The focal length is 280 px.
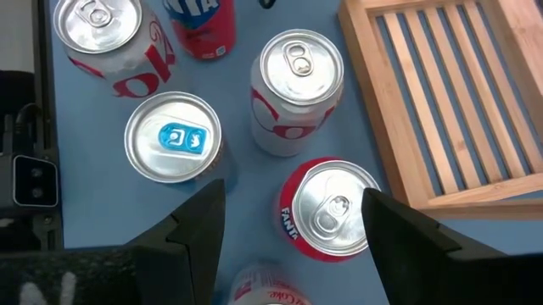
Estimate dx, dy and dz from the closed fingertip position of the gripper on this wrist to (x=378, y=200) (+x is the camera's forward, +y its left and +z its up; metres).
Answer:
(-0.015, -0.025, 0.003)

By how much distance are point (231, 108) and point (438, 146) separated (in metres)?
0.227

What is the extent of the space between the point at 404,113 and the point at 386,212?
24.5 centimetres

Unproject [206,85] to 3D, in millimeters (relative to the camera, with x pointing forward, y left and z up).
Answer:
(297, 75, 74)

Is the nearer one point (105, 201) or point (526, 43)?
point (105, 201)

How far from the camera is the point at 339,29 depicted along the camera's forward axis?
0.324 meters

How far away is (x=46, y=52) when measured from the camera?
0.957 feet

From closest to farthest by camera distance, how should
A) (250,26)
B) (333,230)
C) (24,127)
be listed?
(333,230)
(24,127)
(250,26)

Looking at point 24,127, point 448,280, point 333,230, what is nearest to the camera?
point 448,280

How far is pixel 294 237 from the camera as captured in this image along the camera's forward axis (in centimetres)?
15.9

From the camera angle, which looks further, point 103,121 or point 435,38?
point 435,38

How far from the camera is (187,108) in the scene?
0.508 feet

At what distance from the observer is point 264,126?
0.215m

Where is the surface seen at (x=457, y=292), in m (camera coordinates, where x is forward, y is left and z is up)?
(0.062, -0.041, -0.032)

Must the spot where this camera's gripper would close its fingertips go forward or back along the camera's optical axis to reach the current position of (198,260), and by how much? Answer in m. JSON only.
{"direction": "back", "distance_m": 0.040}

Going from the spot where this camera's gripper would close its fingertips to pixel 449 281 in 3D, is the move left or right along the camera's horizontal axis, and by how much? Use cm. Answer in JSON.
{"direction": "right", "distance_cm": 3.0}

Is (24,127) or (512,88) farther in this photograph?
(512,88)

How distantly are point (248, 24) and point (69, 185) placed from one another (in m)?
0.252

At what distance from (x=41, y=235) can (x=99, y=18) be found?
0.206 m

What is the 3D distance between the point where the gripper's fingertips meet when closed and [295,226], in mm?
50

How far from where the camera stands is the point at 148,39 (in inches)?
7.24

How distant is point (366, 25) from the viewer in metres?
0.296

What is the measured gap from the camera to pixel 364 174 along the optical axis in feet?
0.537

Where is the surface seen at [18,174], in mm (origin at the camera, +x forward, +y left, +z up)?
(218, 207, -16)

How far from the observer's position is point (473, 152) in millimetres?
302

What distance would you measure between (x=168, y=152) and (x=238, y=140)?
0.141 meters
